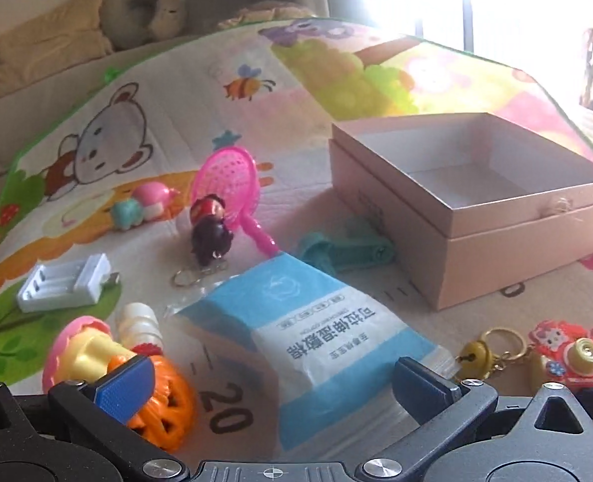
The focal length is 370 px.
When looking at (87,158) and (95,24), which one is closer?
(87,158)

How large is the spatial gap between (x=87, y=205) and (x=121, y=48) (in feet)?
3.062

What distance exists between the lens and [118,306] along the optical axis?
0.807 feet

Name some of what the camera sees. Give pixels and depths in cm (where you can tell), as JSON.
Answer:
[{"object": "orange pumpkin", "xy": [166, 414], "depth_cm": 14.2}, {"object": "blue-and-white packet", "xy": [321, 334], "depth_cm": 14.7}, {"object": "pink net", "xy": [228, 184]}, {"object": "small doll", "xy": [211, 234], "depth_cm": 27.3}, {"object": "white battery charger", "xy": [66, 284], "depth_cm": 25.6}]

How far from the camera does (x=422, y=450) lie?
61 millimetres

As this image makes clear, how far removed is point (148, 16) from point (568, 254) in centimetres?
136.2

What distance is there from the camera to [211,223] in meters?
0.278

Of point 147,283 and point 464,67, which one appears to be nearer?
point 147,283

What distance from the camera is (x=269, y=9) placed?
0.772m

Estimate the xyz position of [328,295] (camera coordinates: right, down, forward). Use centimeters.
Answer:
(1.4, 2.3, 16.2)

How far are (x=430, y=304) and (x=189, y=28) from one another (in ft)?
4.475

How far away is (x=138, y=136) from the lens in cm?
60.3

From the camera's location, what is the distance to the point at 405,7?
112.00 inches

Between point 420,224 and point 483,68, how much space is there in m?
0.476

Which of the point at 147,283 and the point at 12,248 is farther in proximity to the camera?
the point at 12,248

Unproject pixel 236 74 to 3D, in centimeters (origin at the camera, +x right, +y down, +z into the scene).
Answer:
(-9.7, -28.1, 58.0)

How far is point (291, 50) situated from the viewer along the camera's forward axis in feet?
1.898

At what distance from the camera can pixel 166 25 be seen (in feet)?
3.551
